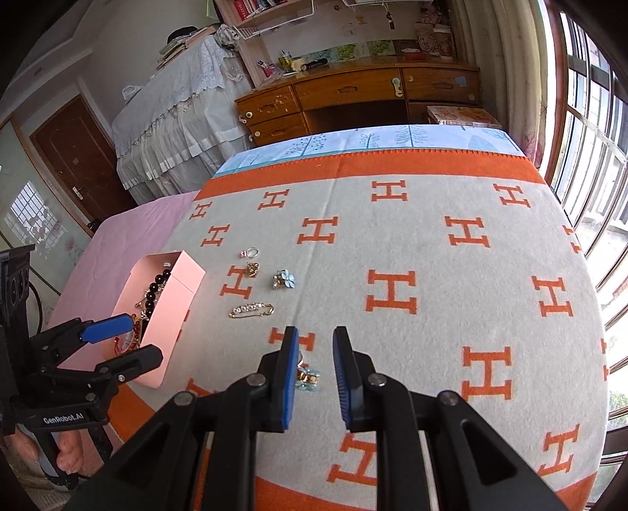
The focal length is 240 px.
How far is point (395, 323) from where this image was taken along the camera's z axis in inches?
7.55

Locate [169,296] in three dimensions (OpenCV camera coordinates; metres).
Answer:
(-0.175, 0.031, 0.250)

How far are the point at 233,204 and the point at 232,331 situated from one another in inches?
9.51

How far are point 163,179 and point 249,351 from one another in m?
1.774

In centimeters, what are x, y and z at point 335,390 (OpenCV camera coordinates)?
(1.6, 9.5, 17.5)

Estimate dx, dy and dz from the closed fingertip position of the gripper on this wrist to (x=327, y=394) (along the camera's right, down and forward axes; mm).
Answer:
(9, 62, 45)

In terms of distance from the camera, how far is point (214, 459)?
42mm

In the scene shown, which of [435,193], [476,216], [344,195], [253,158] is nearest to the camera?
[476,216]

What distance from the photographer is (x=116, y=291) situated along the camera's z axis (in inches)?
25.11

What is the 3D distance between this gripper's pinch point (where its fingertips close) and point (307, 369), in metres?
0.078

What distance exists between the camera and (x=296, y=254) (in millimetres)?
273

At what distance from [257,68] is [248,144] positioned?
512 mm

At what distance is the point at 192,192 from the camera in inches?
31.94

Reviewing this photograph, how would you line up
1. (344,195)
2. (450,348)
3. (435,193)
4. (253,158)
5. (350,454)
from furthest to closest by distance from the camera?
(253,158), (344,195), (435,193), (450,348), (350,454)

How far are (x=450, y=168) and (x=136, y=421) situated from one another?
550 mm

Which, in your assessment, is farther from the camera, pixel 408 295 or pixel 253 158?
pixel 253 158

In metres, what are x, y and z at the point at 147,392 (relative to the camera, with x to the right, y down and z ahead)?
(-0.212, 0.154, 0.220)

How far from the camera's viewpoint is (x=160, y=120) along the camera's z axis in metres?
1.116

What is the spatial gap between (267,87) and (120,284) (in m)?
1.084

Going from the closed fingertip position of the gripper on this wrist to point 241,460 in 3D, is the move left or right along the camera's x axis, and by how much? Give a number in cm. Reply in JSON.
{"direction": "left", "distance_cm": 1.9}

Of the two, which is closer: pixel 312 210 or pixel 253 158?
pixel 312 210

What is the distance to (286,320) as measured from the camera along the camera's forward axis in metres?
0.226

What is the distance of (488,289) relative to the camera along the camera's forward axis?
17.7 cm

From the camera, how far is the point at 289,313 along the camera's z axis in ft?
0.754

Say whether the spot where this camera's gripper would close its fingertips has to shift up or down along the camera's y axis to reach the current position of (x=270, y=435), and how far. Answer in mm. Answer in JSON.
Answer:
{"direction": "down", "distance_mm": 101}

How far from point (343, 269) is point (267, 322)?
0.093 meters

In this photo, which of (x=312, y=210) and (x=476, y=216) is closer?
(x=476, y=216)
